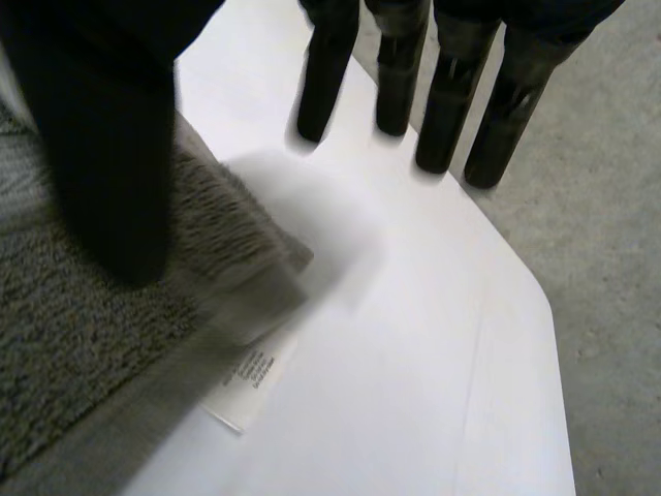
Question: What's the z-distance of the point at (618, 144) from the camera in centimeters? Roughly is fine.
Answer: 46 centimetres.

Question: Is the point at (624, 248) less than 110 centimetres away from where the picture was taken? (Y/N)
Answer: Y.

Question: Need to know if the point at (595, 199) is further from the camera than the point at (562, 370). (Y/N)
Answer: N.

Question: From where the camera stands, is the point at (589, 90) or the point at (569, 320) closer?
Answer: The point at (589, 90).

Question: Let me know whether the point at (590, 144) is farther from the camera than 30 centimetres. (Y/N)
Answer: Y.

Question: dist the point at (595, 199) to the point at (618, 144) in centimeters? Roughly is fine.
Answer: 7 centimetres.

